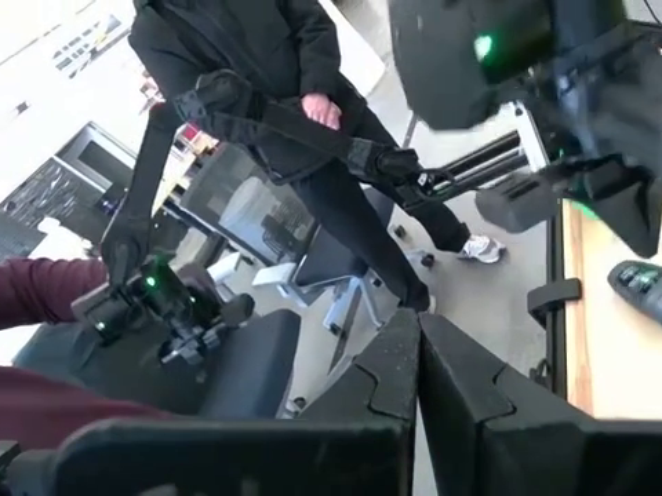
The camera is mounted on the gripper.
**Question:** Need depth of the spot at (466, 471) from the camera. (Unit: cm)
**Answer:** Depth: 6.6cm.

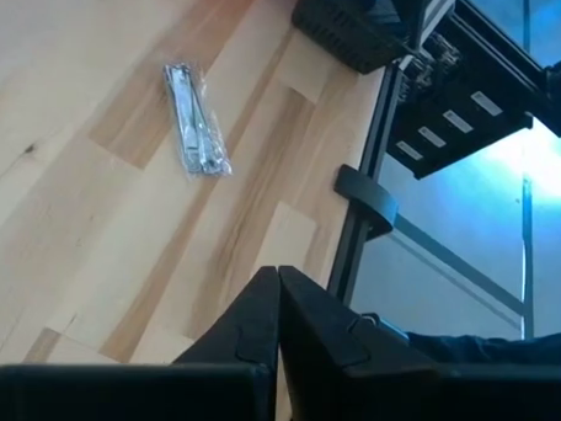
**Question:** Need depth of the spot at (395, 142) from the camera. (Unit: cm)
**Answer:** Depth: 62.8cm.

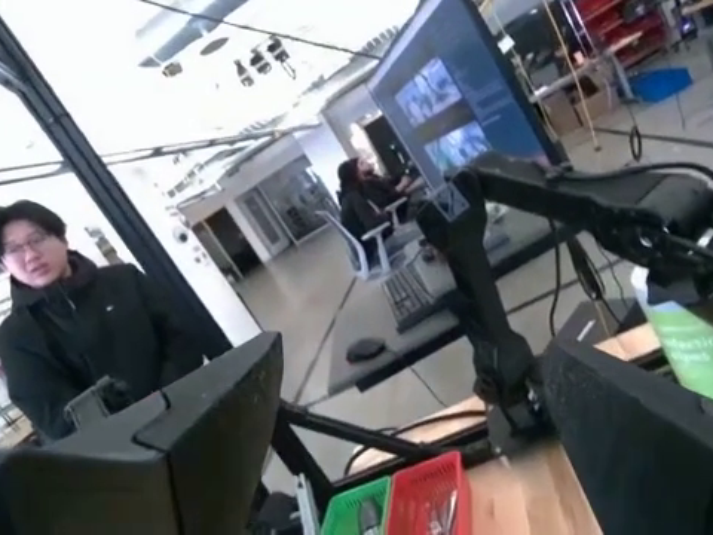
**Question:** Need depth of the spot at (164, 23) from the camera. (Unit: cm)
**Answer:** Depth: 336.3cm.

